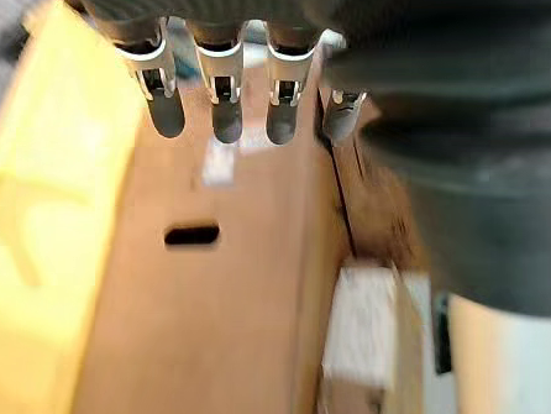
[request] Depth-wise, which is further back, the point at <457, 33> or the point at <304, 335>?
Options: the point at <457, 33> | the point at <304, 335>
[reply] the point at <304, 335>
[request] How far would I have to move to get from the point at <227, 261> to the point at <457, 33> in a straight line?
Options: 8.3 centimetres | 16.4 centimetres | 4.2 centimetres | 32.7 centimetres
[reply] 32.7 centimetres
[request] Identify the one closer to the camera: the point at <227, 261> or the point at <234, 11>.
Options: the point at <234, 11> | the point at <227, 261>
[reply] the point at <234, 11>
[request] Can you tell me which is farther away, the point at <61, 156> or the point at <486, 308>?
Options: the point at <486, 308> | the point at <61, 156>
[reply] the point at <61, 156>
